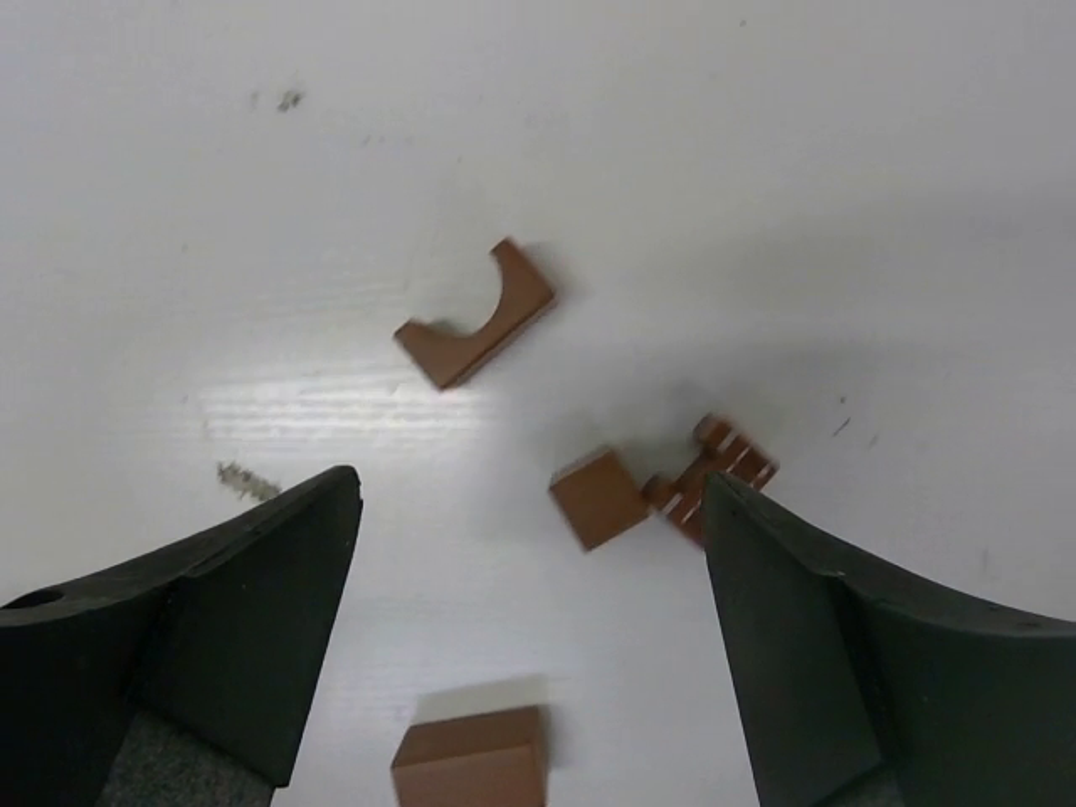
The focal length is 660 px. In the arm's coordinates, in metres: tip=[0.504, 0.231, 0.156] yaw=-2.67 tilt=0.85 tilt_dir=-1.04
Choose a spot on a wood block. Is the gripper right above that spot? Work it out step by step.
Wood block: at (483, 760)
Spot straight below the gripper: (562, 436)
Offset right in the picture ≈ -0.030 m
Offset up in the picture ≈ -0.129 m
Picture right, in the arm's axes = (cos(yaw), sin(yaw)) = (cos(-2.67), sin(-2.67)) = (-0.891, -0.454)
Picture up, in the arm's axes = (-sin(yaw), cos(yaw)) = (0.454, -0.891)
Move = offset right · picture right + offset up · picture up = -0.030 · (-0.891, -0.454) + (-0.129) · (0.454, -0.891) = (-0.032, 0.129) m
Goal = tip + move = (0.504, 0.231) + (-0.032, 0.129) = (0.472, 0.360) m
Distance to move = √((-0.032)² + 0.129²) = 0.133 m
Lined up (within 0.02 m)? 0.133 ≥ 0.02, so no
